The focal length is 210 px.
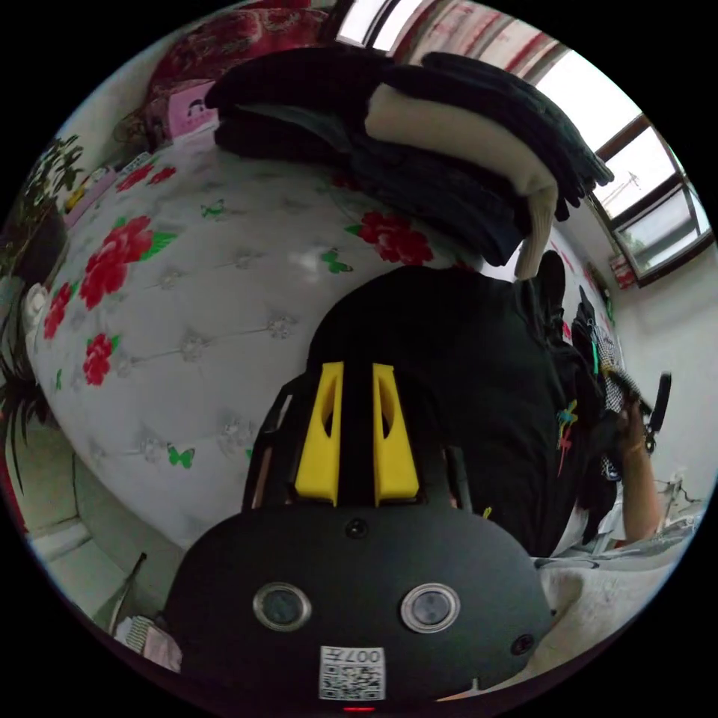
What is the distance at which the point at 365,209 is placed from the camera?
1.226ft

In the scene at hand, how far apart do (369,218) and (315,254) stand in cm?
15.7

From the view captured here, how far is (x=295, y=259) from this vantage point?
30.2cm

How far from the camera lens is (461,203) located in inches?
11.34

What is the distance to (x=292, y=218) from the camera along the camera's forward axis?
1.051 ft

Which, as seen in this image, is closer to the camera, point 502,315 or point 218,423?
point 218,423

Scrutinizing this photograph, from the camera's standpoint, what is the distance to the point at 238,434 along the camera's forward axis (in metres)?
0.226

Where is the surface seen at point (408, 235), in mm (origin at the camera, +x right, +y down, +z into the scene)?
(98, -270, 385)

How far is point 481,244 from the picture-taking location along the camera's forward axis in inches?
13.04

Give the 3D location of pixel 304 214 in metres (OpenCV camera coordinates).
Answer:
(-0.109, -0.286, 0.330)

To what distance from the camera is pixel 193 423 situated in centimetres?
21.1

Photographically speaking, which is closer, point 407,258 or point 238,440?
point 238,440

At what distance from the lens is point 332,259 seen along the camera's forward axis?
32.0 centimetres

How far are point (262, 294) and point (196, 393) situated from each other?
0.544 feet

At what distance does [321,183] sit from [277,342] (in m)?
0.394

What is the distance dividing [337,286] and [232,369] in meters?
0.194

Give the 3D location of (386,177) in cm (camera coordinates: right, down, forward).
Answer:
(4.6, -35.6, 30.3)

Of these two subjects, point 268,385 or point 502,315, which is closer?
point 268,385

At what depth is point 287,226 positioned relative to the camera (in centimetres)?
31.3

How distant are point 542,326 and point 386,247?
455 millimetres

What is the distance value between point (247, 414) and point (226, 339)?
10.4 cm
